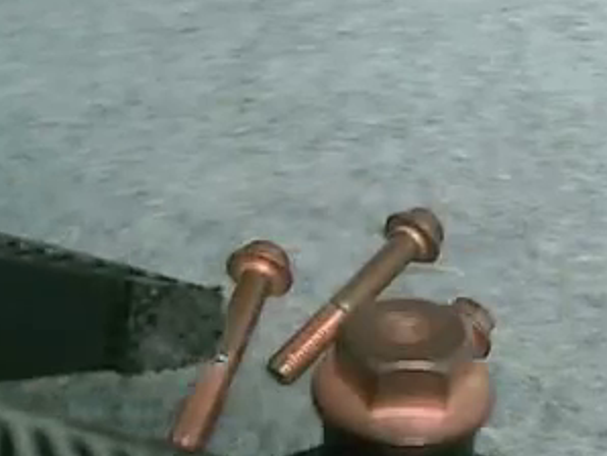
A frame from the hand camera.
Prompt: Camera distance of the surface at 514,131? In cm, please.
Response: 35.9 cm.

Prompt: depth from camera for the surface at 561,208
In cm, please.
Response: 31.9 cm.

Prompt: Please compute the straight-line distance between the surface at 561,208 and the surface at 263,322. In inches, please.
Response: 4.5 in.

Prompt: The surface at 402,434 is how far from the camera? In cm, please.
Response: 10.3 cm.

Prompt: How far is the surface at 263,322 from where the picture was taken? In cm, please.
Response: 28.9 cm.

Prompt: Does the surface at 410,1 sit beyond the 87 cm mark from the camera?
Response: No.

